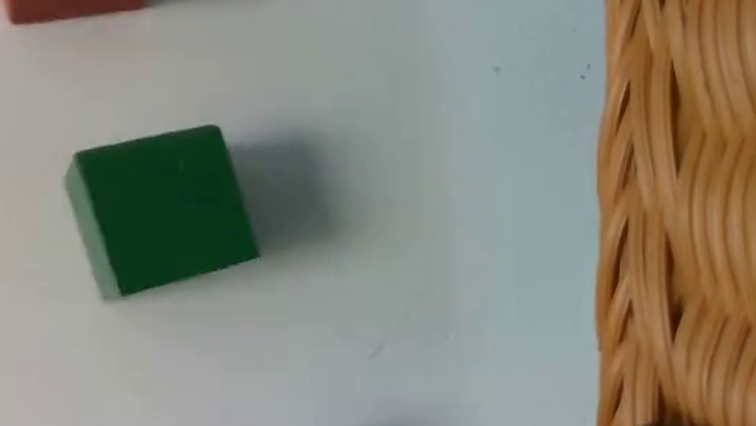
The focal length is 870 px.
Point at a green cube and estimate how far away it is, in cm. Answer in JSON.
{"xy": [156, 202], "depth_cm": 29.4}
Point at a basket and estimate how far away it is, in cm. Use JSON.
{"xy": [728, 159], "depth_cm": 9.6}
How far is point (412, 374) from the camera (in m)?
0.380
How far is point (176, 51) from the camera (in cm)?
35.8
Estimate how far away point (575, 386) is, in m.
0.416
